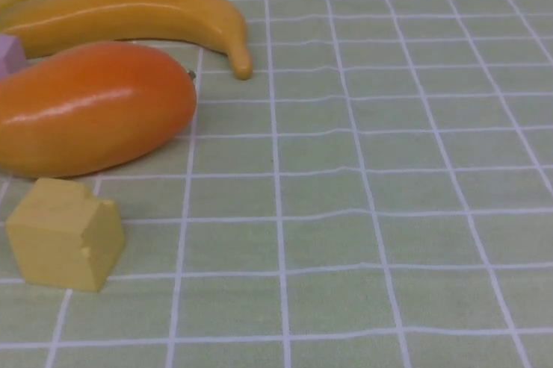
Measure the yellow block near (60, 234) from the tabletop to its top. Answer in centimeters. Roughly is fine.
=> 4 cm.
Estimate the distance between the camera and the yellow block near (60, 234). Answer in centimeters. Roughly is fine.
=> 28 cm.
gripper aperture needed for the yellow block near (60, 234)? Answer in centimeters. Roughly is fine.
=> 5 cm.
